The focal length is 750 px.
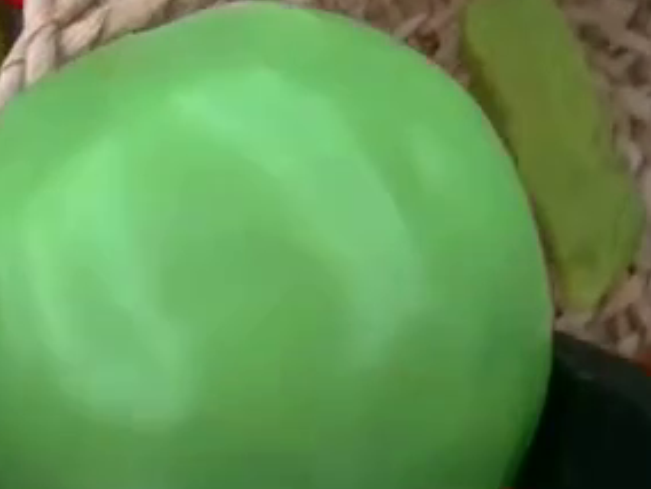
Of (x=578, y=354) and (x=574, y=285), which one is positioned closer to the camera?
(x=578, y=354)

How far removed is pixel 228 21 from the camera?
9.2 centimetres

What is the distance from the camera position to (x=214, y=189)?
0.078 meters

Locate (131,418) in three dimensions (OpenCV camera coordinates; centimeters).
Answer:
(-2.0, 1.8, 7.6)

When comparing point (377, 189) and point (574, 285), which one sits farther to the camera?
point (574, 285)

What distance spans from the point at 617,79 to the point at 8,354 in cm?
30.9

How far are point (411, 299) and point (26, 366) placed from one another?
41 millimetres

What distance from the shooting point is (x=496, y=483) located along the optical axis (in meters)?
0.094

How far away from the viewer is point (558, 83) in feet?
0.963

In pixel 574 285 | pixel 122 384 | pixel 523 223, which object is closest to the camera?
pixel 122 384

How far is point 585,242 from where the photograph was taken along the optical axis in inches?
11.59

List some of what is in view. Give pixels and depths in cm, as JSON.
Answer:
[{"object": "green apple", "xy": [241, 306], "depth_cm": 7.7}]

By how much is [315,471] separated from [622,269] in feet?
0.798

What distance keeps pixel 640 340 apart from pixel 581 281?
0.163ft

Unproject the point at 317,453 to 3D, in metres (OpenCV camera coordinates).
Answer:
(-0.001, 0.021, 0.080)

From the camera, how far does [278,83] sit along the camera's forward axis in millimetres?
84

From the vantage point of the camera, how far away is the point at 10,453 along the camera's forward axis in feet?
0.257

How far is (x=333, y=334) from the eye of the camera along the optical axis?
7.9cm
